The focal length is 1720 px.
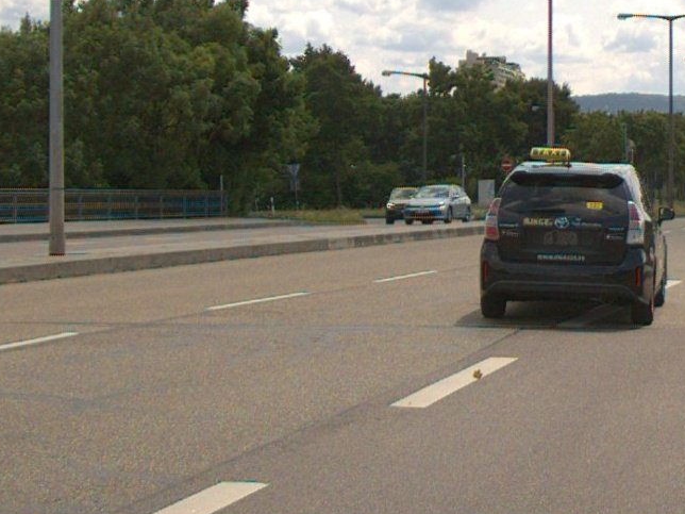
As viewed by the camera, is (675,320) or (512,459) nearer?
(512,459)

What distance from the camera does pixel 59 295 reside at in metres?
19.5

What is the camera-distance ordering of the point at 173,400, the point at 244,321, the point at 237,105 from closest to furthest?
the point at 173,400 < the point at 244,321 < the point at 237,105

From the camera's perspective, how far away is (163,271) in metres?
24.3

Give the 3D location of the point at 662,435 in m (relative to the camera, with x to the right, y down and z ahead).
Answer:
(1.90, 1.02, 10.17)

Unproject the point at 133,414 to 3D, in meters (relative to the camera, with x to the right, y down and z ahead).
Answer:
(-1.25, 0.90, 10.68)

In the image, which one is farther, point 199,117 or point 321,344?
point 199,117

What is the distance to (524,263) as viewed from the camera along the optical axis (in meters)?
16.3

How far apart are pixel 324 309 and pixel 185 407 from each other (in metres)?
7.27

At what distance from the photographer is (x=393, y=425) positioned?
10655 mm

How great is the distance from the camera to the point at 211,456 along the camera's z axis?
931cm

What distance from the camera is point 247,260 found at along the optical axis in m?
27.8

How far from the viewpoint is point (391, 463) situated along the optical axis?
905 cm

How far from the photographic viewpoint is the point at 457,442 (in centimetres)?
981

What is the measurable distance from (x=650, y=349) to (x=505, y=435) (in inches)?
193

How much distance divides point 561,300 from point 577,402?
529 centimetres

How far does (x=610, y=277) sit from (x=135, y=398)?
5850mm

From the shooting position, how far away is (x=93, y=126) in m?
63.3

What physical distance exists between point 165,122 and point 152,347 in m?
60.0

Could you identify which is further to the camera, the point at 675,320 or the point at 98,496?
the point at 675,320

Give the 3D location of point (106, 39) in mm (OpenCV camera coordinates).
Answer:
(-8697, -7695, 64430)

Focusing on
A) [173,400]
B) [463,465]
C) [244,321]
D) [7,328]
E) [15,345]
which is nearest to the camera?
[463,465]

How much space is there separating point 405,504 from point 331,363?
220 inches
